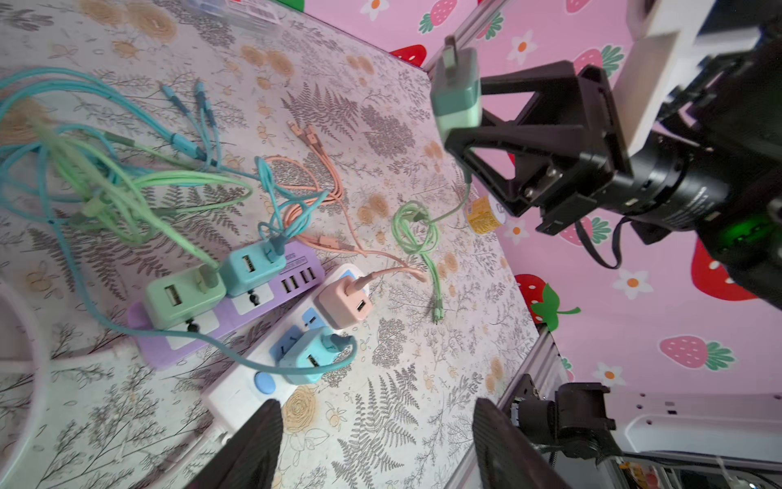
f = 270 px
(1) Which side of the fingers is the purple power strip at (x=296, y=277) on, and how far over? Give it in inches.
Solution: 3.2 inches left
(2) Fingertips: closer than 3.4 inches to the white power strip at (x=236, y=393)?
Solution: No
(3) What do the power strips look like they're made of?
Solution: They look like they're made of plastic.
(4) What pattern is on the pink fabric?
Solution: Strawberries and white flowers
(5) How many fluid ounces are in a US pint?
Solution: 16 fluid ounces
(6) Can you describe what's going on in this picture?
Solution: A black and white robot arm holds a green charger above a table with a leafy print, where colorful cables and chargers are plugged into two power strips.
